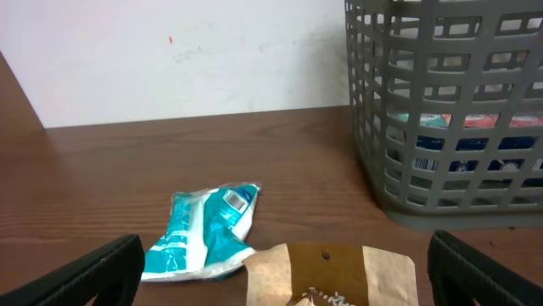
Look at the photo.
(1) How far are the gripper fingertips from the wipes packet at x=200, y=251?
Solution: approx. 18.6cm
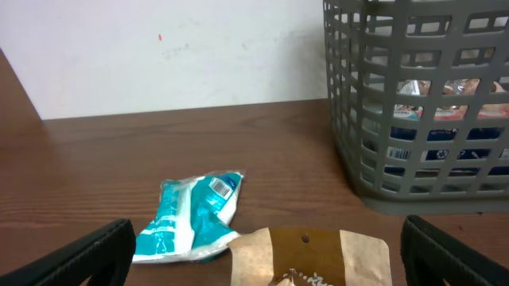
(2) How far are the gripper fingertips from the wipes packet at x=188, y=233?
Solution: approx. 18.7cm
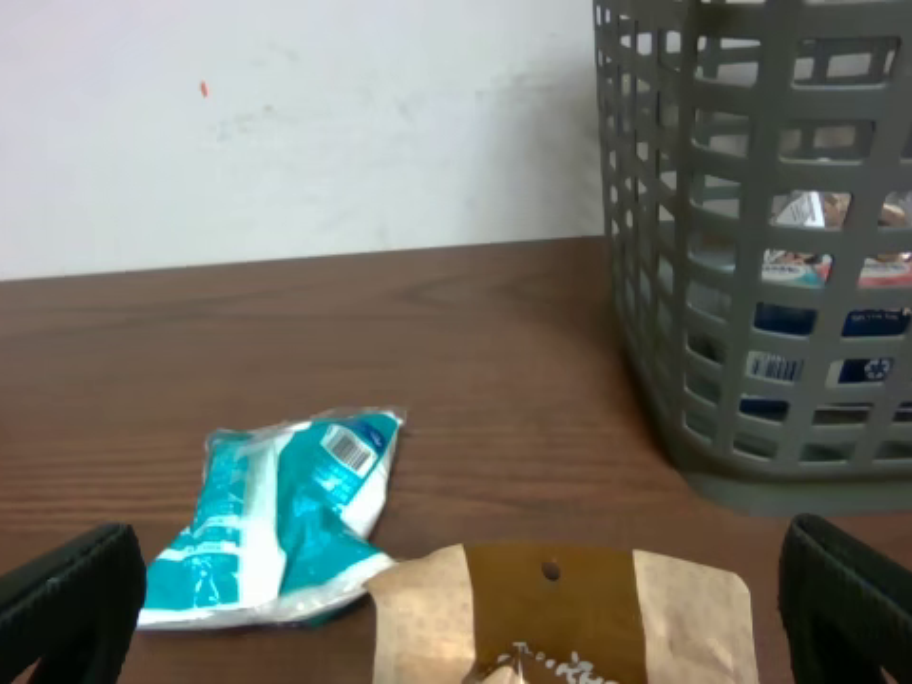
(3) How far are the gripper fingertips from the wipes packet at x=270, y=559?
Solution: approx. 18.7cm
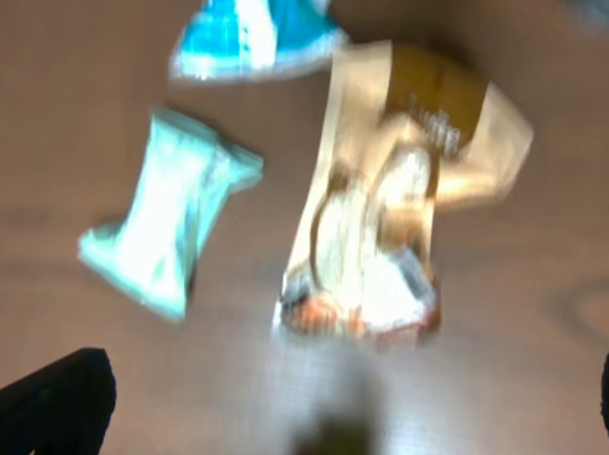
(4) How far are the gripper fingertips from the wipes packet at x=143, y=250?
Solution: approx. 25.9cm
